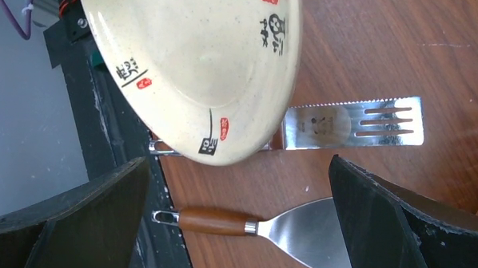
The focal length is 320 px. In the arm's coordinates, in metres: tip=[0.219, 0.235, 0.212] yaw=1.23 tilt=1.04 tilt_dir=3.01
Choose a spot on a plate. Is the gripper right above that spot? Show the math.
Plate: pixel (193, 10)
Where the gripper would land: (238, 163)
Offset right in the image: about -0.016 m
Offset up in the image: about 0.071 m
Image right, in the arm's axes = (cos(yaw), sin(yaw)) = (cos(1.23), sin(1.23)) = (0.334, 0.942)
Image up, in the arm's axes = (-sin(yaw), cos(yaw)) = (-0.942, 0.334)
Move = offset right * image right + offset up * image up = -0.016 * (0.334, 0.942) + 0.071 * (-0.942, 0.334) = (-0.072, 0.009) m
Target = tip + move = (0.219, 0.235) + (-0.072, 0.009) = (0.147, 0.244) m
Distance to move = sqrt((-0.072)^2 + 0.009^2) = 0.073 m
Lined up (within 0.02 m)? 0.073 >= 0.02, so no
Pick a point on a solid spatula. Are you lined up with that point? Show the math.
Solid spatula: pixel (307, 231)
Where the gripper would land: (238, 163)
Offset right in the image: about 0.003 m
Offset up in the image: about -0.071 m
Image right, in the arm's axes = (cos(yaw), sin(yaw)) = (cos(1.23), sin(1.23)) = (0.334, 0.942)
Image up, in the arm's axes = (-sin(yaw), cos(yaw)) = (-0.942, 0.334)
Move = offset right * image right + offset up * image up = 0.003 * (0.334, 0.942) + (-0.071) * (-0.942, 0.334) = (0.068, -0.021) m
Target = tip + move = (0.219, 0.235) + (0.068, -0.021) = (0.287, 0.214) m
Distance to move = sqrt(0.068^2 + (-0.021)^2) = 0.071 m
Lined up (within 0.02 m)? 0.071 >= 0.02, so no
